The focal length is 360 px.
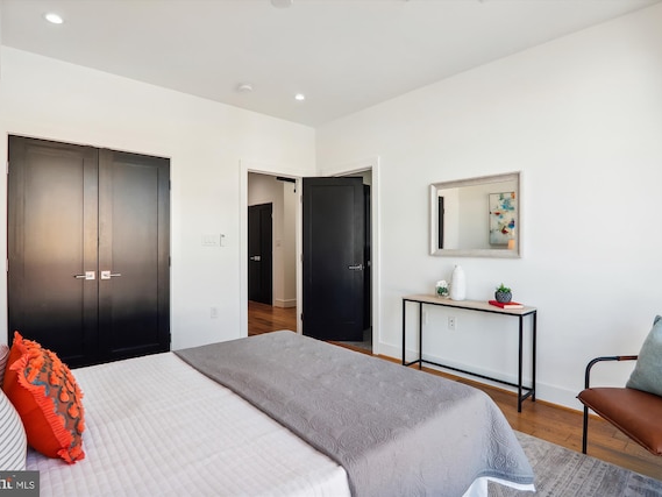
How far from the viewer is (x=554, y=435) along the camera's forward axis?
7.71ft

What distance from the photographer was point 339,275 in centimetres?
454

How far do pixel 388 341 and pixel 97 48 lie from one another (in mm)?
3811

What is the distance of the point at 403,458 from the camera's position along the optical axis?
1.17m

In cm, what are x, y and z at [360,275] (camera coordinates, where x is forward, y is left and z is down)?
(452, -36, 33)

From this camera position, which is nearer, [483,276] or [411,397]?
[411,397]

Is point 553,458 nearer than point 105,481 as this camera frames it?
No

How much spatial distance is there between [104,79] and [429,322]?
12.6ft

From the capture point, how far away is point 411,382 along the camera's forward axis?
167 cm

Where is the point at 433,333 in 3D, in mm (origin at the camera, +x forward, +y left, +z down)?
(3622, -1020, 847)

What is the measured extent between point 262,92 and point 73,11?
5.49 ft

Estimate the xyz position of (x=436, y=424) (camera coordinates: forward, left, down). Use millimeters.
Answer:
(1318, -384, 637)

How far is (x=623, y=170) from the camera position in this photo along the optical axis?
8.22 feet

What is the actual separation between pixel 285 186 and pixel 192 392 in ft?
19.2

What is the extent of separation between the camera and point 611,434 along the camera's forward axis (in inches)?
92.1

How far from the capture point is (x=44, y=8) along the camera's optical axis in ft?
7.94

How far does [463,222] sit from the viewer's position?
11.1 feet

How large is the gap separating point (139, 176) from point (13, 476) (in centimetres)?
315

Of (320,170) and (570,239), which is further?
(320,170)

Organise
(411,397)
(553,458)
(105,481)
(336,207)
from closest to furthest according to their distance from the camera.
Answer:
1. (105,481)
2. (411,397)
3. (553,458)
4. (336,207)

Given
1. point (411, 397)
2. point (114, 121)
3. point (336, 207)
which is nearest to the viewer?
point (411, 397)

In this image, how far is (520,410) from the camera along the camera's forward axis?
2697mm

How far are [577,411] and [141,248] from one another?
396 cm
